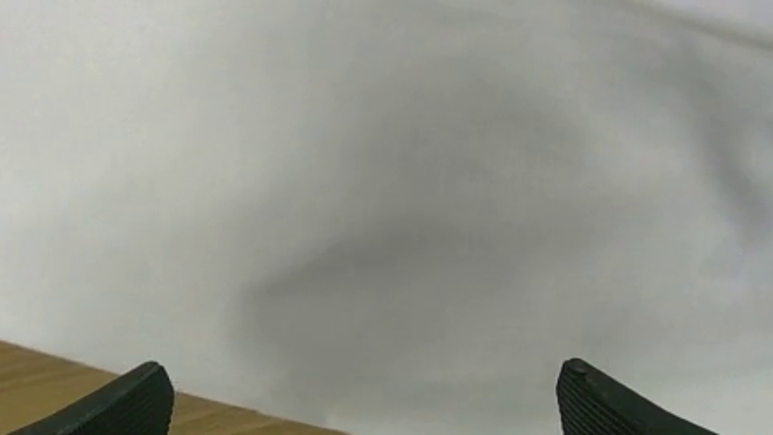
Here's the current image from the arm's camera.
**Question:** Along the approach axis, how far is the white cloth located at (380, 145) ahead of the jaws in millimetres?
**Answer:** 42

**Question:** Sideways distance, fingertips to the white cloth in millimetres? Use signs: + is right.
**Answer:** +5

